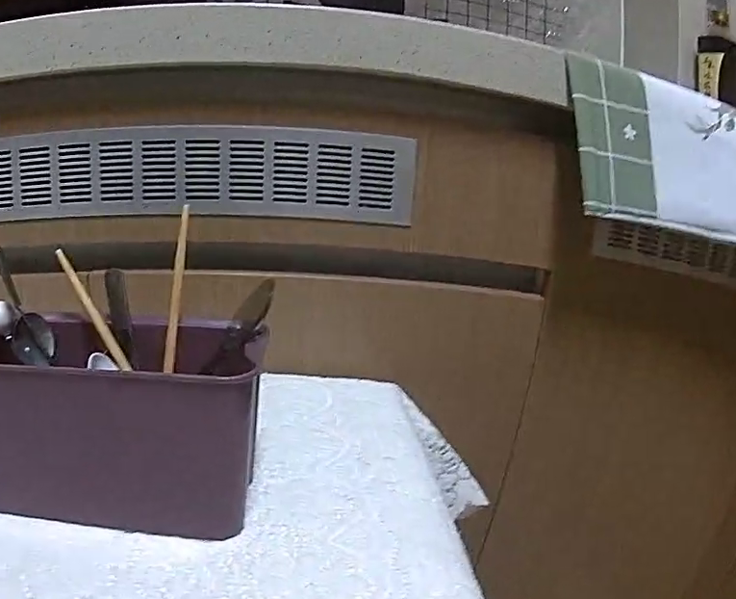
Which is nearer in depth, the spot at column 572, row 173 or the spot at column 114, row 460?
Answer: spot at column 114, row 460
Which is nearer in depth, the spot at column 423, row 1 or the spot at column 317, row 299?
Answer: spot at column 317, row 299
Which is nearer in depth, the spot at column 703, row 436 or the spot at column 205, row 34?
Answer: spot at column 205, row 34
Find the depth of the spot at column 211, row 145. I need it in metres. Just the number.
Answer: 0.491
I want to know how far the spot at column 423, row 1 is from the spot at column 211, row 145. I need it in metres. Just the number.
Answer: 0.726
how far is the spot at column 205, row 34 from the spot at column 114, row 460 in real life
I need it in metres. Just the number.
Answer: 0.344
